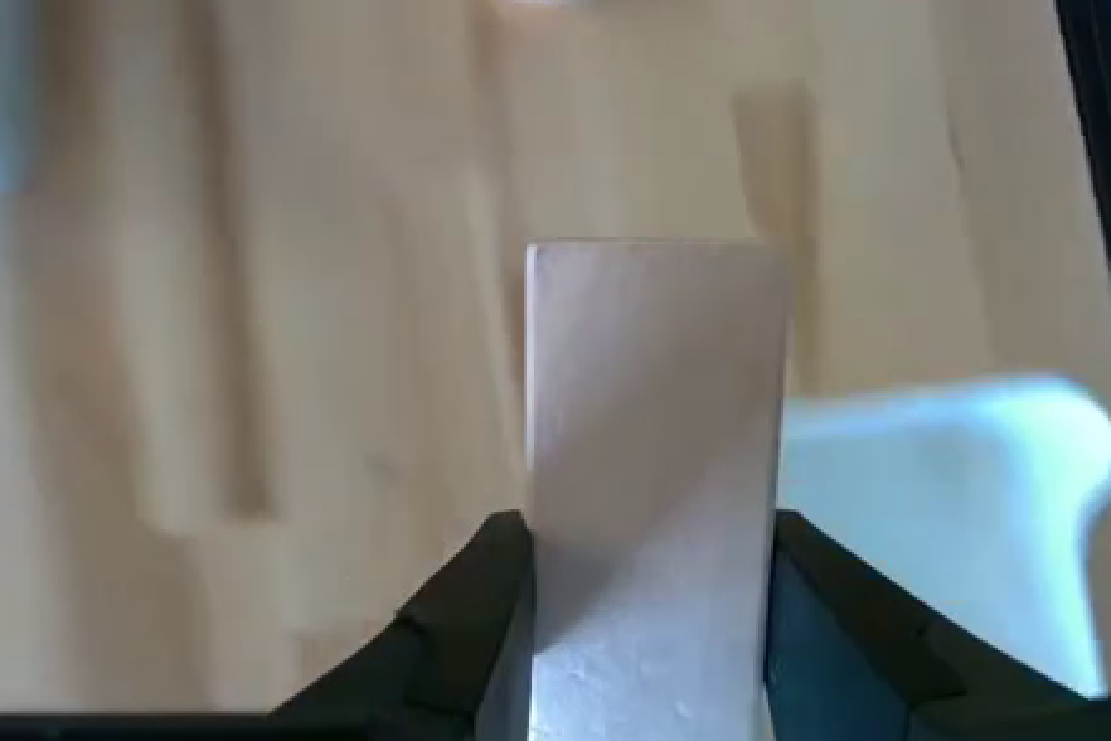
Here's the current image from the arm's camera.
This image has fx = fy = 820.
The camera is 29.5cm above the work surface.
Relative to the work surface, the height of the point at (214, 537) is 0.0cm.
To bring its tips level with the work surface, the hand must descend 18.5cm.
